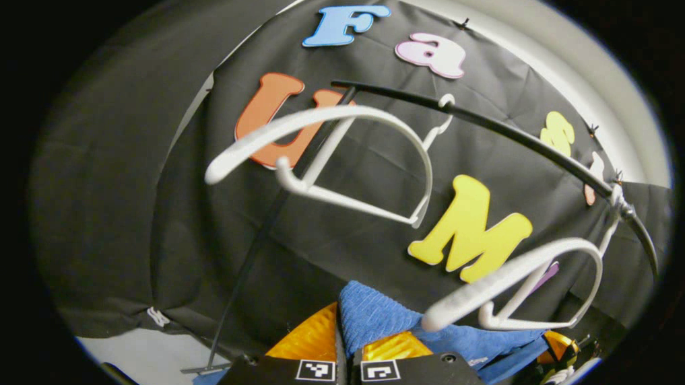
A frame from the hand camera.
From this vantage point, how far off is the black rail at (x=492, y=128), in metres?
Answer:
0.176
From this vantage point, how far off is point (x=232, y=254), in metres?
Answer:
0.560
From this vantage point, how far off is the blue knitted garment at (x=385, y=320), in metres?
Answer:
0.093
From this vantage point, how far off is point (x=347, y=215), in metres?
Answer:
0.502
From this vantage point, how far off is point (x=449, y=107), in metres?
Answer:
0.201
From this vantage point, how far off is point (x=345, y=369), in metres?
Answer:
0.059
